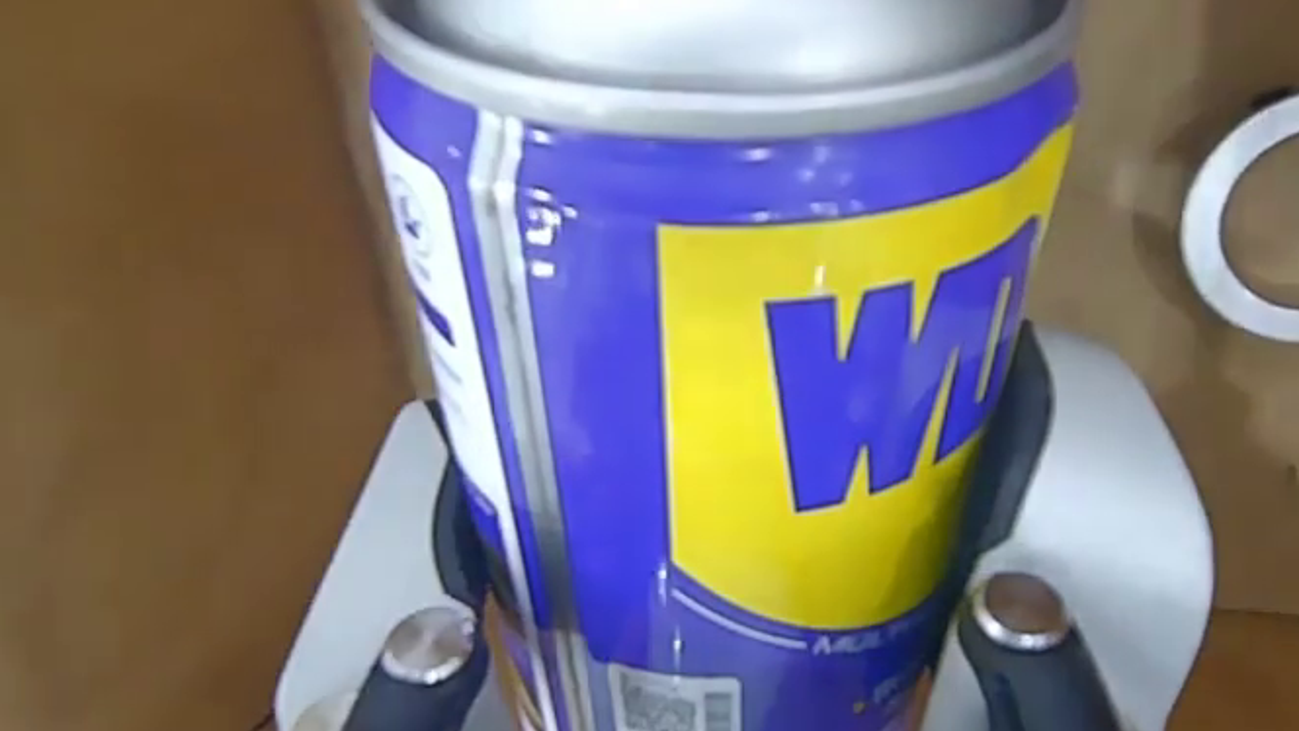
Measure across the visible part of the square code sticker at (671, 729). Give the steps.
Actual size ≈ 1.4 cm
Edge pixels: (616, 729), (741, 729)
Apparent size = 741 - 616 = 125 px
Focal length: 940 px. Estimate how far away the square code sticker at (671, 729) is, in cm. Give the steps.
Distance from the camera = focal length * actual size / apparent size = 940 * 1.4 / 125 = 10.5 cm
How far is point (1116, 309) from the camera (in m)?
0.206
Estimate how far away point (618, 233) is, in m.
0.067
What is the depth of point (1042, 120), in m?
0.073
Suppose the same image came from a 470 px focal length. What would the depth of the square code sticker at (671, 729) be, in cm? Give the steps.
Distance from the camera = focal length * actual size / apparent size = 470 * 1.4 / 125 = 5.3 cm
